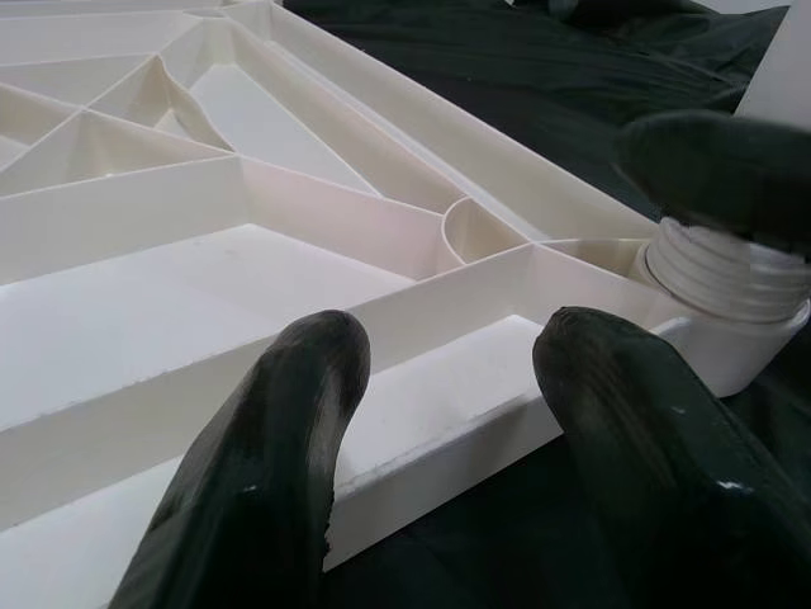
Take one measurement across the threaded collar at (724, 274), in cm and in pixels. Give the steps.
True span ≈ 2.1 cm
Edges: (711, 316), (736, 237)
Span in pixels = √((736 − 711)² + (316 − 237)²) = 83 px
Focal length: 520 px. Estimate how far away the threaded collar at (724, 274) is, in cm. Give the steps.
Depth = focal length × true span ÷ span in pixels = 520 × 2.1 ÷ 83 = 13.2 cm
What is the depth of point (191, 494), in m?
0.060
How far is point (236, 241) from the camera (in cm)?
19.9
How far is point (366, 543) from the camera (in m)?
0.110
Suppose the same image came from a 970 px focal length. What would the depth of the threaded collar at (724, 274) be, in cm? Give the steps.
Depth = focal length × true span ÷ span in pixels = 970 × 2.1 ÷ 83 = 24.5 cm
